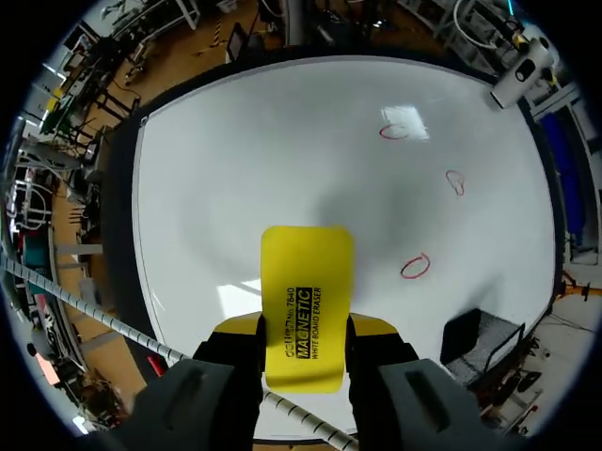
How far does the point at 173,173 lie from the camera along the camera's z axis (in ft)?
0.70

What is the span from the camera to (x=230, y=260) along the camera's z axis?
20.6 centimetres

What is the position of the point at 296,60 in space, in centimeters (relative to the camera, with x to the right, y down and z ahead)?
(-1.4, -25.7, 21.8)

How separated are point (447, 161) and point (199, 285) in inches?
13.83

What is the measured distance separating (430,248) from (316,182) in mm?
153

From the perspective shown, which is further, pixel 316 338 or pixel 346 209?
pixel 346 209

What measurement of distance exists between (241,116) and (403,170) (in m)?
0.21

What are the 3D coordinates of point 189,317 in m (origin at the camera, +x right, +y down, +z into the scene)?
(-0.148, 0.111, 0.203)

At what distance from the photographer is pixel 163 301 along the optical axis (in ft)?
0.67

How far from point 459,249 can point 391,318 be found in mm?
125

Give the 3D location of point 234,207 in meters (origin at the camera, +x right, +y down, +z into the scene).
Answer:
(-0.079, -0.025, 0.208)

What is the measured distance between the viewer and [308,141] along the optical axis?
21.0cm

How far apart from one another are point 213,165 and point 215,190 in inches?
1.27

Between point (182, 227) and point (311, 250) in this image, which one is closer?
point (311, 250)

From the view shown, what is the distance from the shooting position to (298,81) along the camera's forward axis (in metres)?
0.21

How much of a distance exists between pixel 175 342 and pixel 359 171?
331mm

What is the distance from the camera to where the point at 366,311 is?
7.78 inches

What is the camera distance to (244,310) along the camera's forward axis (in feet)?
0.66

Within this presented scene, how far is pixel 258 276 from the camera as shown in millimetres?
204

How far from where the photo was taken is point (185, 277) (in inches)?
8.12

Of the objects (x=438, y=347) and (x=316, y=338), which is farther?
(x=438, y=347)
